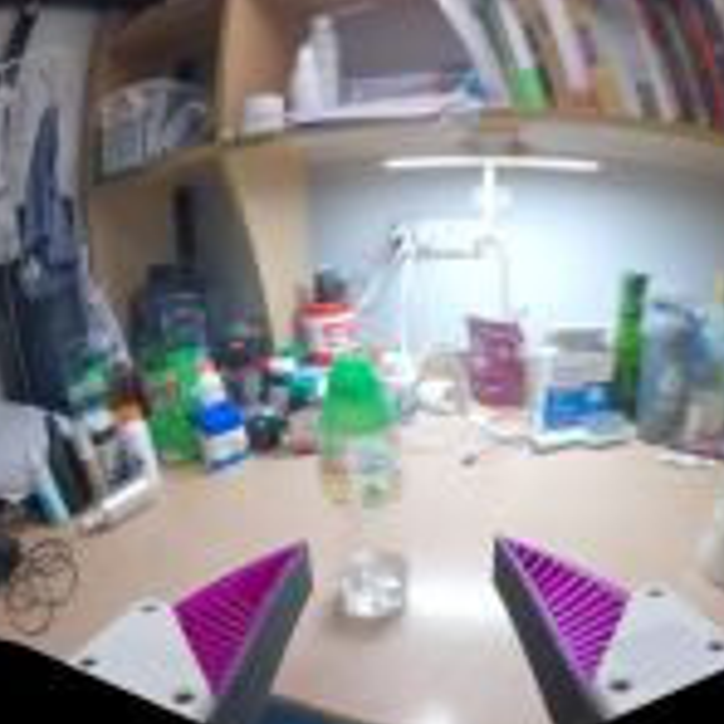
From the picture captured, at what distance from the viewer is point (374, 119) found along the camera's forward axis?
390 mm

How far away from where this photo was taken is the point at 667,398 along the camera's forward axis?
51.2 cm

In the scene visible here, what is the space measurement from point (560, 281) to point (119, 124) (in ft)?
2.98

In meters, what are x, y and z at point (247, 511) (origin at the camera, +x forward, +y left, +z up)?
(0.492, 0.144, -0.181)

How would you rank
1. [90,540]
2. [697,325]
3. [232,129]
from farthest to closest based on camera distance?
[232,129] → [697,325] → [90,540]

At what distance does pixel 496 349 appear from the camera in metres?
0.68

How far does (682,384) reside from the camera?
49.9cm

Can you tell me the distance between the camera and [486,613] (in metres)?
0.32

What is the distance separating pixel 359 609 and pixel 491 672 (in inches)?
5.04

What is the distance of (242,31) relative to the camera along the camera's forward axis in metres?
0.51

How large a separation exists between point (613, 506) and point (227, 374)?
1.989 ft

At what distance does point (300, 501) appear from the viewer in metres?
0.51

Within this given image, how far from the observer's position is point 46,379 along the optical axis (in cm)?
60.9

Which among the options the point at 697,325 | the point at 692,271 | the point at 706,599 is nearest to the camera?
the point at 706,599

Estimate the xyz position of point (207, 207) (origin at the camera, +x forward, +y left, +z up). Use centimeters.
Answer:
(97.4, 39.0, 38.5)

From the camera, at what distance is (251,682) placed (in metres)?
0.08

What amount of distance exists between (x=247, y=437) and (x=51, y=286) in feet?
1.40

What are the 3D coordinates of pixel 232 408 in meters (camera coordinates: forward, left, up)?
(0.597, 0.188, -0.065)

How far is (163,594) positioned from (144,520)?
146 millimetres

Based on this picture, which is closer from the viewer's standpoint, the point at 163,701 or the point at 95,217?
the point at 163,701

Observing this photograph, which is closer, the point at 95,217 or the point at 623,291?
the point at 623,291

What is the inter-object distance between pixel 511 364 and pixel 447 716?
0.55 metres

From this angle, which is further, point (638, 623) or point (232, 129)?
point (232, 129)
